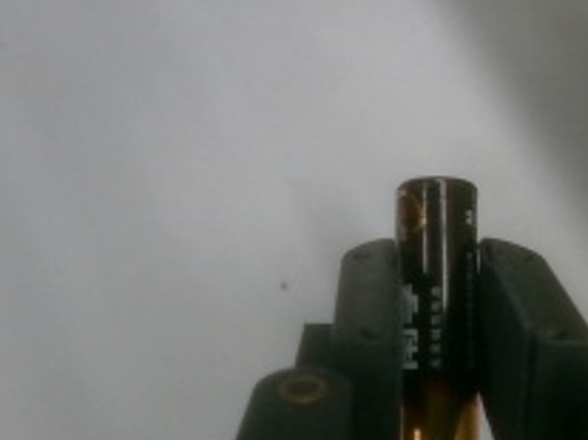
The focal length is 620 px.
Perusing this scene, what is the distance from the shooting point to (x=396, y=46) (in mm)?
155

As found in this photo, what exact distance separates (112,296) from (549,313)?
0.102 m

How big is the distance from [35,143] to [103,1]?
41 millimetres

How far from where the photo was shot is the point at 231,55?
0.520 feet

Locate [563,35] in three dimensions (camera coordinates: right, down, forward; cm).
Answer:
(6.8, -4.7, 15.1)

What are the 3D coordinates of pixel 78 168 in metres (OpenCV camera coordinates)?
(-0.050, -0.012, 0.154)

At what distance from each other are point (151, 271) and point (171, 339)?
16 millimetres

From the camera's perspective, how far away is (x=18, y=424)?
5.47 inches

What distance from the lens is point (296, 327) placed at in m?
0.138

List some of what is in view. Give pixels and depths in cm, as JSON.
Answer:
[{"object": "counter", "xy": [63, 120], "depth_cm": 15.8}]

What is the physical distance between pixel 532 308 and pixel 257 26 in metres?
0.112

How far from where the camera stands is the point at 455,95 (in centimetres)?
14.9

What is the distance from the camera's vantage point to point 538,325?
0.069 meters

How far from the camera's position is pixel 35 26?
0.166 m

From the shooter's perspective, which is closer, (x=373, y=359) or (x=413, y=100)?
(x=373, y=359)

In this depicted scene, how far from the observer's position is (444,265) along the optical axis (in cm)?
8.9

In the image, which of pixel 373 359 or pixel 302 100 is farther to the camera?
pixel 302 100
